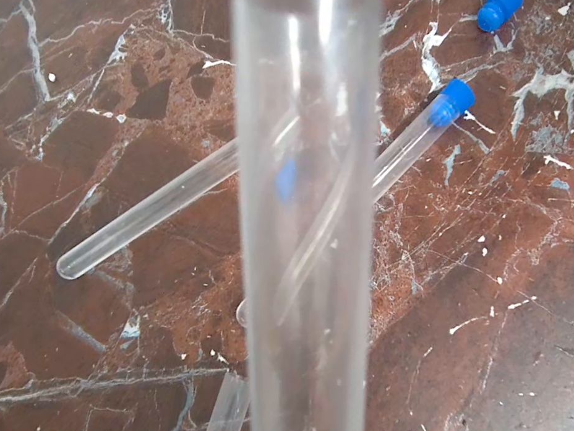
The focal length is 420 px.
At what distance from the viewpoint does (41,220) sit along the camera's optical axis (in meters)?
0.253

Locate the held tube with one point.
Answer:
[307,259]

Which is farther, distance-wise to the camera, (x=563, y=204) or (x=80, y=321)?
(x=80, y=321)

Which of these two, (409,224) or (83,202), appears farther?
(83,202)

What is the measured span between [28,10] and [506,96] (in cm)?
31.6

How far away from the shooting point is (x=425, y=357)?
190 millimetres

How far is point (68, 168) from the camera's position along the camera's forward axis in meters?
0.260

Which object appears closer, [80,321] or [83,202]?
[80,321]

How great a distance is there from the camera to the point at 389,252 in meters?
0.208

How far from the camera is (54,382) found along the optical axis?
0.221 meters

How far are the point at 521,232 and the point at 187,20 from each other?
231mm

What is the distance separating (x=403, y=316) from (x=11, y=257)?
223 mm

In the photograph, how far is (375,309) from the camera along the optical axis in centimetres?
20.1

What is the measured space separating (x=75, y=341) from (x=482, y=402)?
207 mm

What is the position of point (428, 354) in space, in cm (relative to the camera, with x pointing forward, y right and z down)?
(19.0, 6.7, 6.2)

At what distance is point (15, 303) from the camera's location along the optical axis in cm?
23.9

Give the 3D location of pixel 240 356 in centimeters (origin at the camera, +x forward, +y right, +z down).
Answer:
(20.7, -2.2, 6.7)

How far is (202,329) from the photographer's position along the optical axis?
21.5 centimetres
